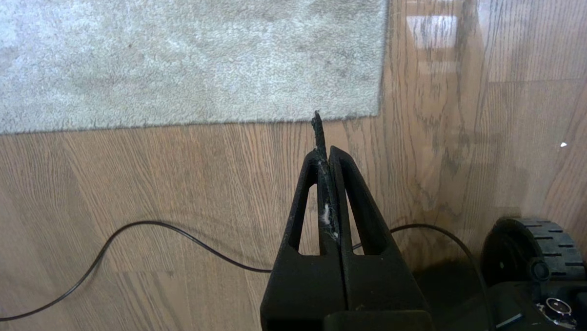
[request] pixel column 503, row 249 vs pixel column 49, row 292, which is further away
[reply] Pixel column 49, row 292
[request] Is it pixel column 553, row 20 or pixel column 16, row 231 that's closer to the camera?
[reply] Pixel column 553, row 20
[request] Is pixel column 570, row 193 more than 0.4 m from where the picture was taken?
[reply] Yes
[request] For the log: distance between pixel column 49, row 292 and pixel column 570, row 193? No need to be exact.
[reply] 0.95 m
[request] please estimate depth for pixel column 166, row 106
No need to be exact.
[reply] 0.46 m
